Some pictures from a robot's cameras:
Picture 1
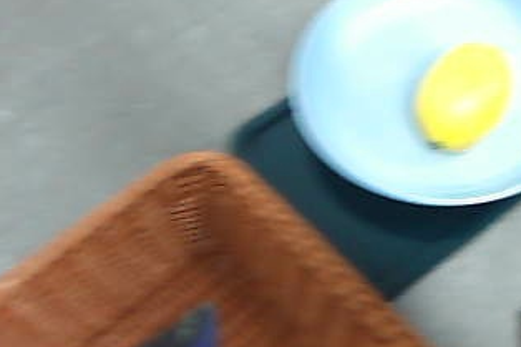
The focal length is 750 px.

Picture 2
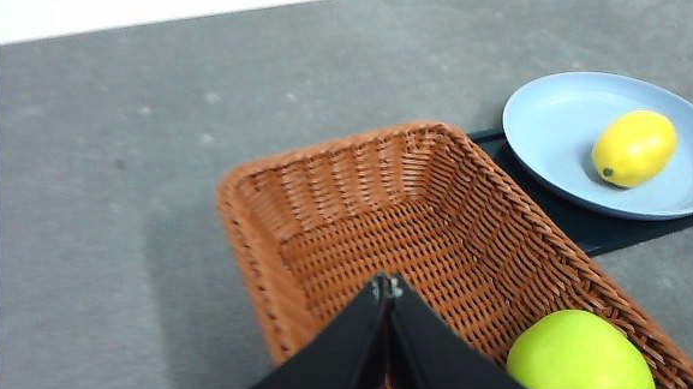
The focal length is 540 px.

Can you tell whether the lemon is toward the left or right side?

right

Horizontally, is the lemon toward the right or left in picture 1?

right

